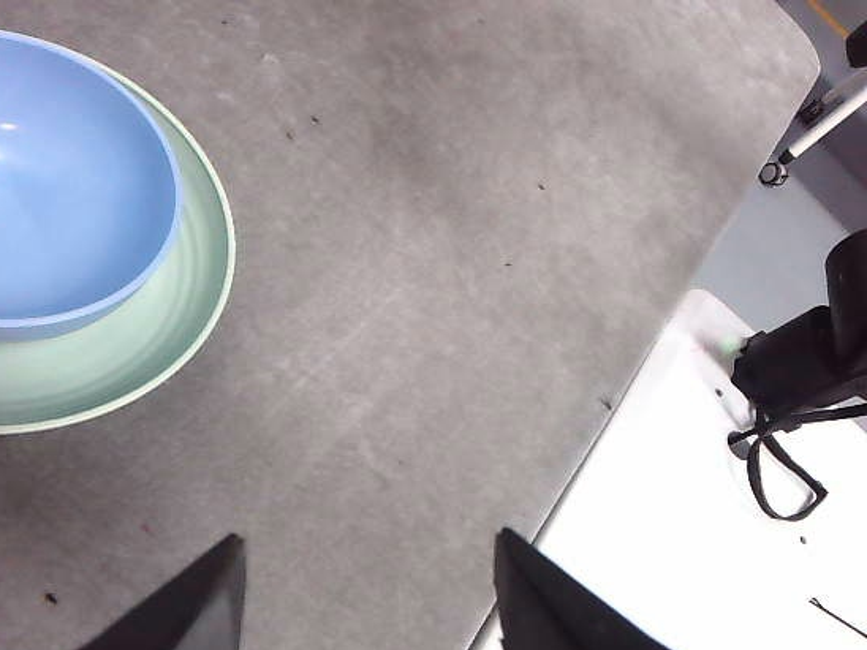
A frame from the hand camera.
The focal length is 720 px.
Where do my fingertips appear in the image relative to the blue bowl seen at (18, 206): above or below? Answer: below
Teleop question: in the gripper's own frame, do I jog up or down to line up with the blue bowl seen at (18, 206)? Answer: up
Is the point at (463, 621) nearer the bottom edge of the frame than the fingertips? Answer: yes
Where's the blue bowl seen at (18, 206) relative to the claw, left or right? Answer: left
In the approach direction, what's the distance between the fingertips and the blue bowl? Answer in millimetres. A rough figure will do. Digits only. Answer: 214
